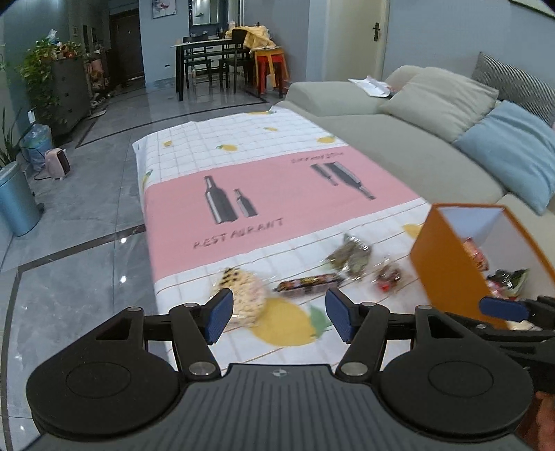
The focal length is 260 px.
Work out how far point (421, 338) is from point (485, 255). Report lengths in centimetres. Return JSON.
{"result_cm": 52.0}

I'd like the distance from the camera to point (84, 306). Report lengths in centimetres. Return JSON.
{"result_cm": 73.7}

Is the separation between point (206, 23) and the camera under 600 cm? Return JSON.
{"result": true}

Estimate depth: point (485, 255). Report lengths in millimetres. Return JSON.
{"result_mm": 413}

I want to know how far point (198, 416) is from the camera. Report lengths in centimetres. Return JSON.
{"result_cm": 4.4}

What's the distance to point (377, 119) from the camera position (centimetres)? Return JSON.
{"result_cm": 96.8}

